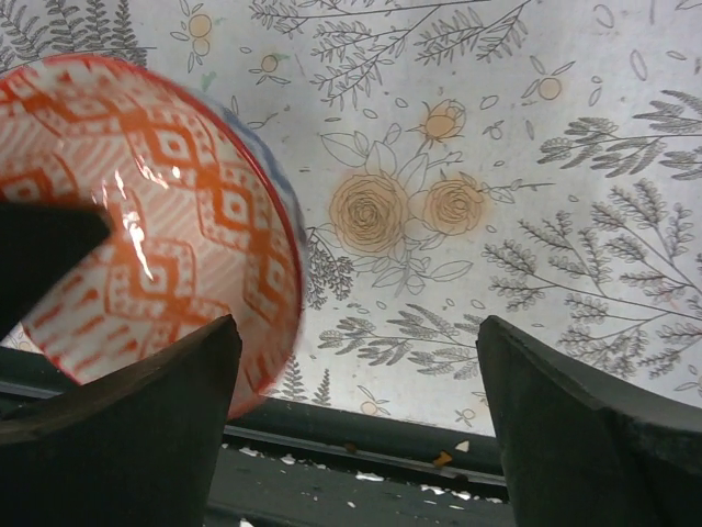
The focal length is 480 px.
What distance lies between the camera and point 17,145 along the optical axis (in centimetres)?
15.0

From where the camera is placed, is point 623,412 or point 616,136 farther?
point 616,136

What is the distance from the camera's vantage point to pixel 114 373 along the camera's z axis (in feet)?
0.327

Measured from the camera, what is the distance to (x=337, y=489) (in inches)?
10.50

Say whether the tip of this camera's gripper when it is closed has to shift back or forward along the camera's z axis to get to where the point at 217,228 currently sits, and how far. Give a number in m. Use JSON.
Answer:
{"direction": "forward", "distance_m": 0.035}

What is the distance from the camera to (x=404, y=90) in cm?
21.9

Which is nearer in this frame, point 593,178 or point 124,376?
point 124,376

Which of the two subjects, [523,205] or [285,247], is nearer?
[285,247]

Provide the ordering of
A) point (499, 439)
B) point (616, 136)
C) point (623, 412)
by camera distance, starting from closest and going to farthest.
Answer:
point (623, 412) < point (499, 439) < point (616, 136)

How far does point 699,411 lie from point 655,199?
152 mm

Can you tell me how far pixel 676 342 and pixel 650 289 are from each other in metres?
0.027

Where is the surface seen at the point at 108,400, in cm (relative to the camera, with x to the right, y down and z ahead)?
(-4.2, 2.4, 8.2)

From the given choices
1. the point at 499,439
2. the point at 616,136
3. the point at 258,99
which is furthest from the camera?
the point at 258,99

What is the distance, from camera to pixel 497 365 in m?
0.128

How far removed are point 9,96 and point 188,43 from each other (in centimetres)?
12.8

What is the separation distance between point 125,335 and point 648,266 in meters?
0.221

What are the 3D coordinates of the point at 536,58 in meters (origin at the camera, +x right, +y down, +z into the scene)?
(0.080, -0.088, 0.202)

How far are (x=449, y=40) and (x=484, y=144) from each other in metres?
0.049

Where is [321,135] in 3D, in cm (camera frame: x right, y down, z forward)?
(-1.4, -6.3, 23.4)

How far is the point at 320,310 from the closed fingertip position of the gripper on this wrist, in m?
0.104

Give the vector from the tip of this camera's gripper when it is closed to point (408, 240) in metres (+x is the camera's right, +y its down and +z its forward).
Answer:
(0.026, -0.031, 0.082)

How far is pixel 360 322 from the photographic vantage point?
246mm

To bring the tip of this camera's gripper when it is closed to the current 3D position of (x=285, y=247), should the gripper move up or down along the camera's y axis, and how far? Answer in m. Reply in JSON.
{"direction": "up", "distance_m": 0.026}

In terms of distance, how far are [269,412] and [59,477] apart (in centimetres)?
22.1

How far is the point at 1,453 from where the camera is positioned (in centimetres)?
5.2

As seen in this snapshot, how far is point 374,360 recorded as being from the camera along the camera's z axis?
24.8 cm

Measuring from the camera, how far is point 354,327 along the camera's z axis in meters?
0.247
